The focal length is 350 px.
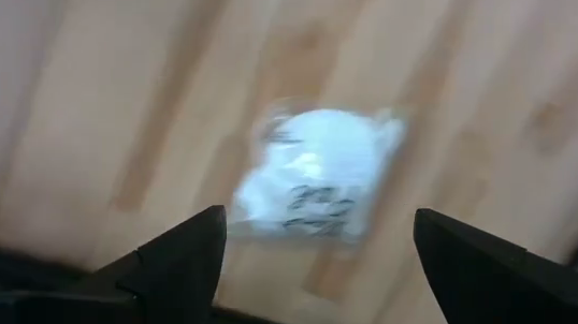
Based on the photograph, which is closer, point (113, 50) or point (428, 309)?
point (113, 50)

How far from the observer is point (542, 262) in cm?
7.0

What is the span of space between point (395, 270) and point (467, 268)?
0.610 feet

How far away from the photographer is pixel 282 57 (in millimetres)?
193

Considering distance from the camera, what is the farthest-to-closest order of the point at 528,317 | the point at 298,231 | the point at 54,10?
the point at 298,231 → the point at 54,10 → the point at 528,317

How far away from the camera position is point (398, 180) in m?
0.230

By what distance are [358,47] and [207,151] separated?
10.5 cm

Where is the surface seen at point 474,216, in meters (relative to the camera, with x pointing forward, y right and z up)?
(0.251, 0.135, -0.039)

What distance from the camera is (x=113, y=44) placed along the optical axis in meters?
0.176

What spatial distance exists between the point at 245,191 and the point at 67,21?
0.418 ft

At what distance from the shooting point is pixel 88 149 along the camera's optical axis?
18.9cm

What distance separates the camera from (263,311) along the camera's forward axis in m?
0.244

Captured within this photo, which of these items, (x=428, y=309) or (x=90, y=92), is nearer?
(x=90, y=92)

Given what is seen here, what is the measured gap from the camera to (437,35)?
0.205 m

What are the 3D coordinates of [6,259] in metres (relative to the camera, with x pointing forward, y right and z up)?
(0.193, -0.158, -0.054)

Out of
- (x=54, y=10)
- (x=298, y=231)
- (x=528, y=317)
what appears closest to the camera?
(x=528, y=317)

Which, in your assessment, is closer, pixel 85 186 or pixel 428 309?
pixel 85 186

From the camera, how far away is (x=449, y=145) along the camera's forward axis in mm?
229

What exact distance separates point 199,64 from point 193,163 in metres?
0.056

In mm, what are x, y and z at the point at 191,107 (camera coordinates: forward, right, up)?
(192, -54, 30)

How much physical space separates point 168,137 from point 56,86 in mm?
60

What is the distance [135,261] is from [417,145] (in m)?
0.195

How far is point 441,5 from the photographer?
0.655 ft
